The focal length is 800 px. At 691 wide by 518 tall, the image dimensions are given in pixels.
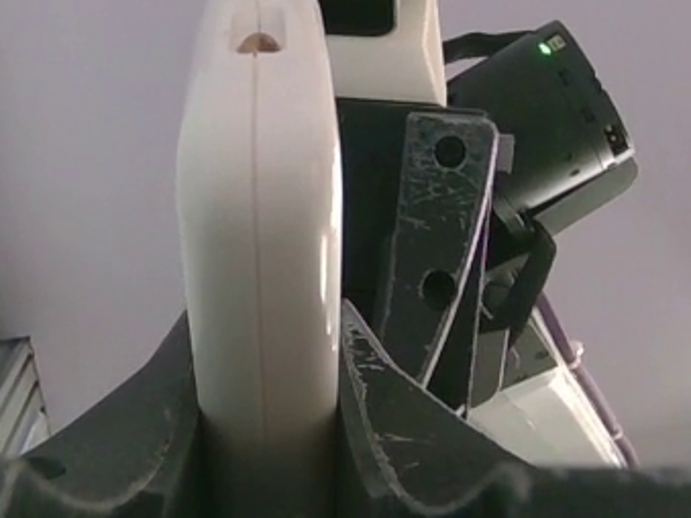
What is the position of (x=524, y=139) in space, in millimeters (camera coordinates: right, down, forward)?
(60, -40, 269)

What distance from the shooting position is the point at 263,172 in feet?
0.284

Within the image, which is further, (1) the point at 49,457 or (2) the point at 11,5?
(2) the point at 11,5

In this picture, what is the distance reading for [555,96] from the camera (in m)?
0.266

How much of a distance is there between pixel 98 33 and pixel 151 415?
67.7cm

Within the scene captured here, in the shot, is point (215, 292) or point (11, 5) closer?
point (215, 292)

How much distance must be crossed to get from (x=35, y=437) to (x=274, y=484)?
730 millimetres

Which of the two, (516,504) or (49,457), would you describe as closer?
(516,504)

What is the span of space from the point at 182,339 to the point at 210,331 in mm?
26

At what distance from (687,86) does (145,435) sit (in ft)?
2.654

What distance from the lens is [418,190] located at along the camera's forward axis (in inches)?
7.77

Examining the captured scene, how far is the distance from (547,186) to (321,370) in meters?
0.196

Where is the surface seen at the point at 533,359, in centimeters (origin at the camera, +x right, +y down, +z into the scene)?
(7.7, 4.1, 34.4)

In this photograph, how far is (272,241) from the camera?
8.9cm

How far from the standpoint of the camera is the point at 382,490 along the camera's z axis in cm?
7.1

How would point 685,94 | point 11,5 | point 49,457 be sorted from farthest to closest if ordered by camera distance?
point 685,94, point 11,5, point 49,457

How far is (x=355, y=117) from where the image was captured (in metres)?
0.204

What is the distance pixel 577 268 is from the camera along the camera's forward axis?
32.95 inches

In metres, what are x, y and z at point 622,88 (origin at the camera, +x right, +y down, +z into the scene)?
(0.267, -0.166, 0.780)

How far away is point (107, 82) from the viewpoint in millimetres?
713

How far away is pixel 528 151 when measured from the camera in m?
0.270

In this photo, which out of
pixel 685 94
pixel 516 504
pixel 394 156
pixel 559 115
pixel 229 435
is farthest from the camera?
pixel 685 94

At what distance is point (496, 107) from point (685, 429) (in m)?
0.766
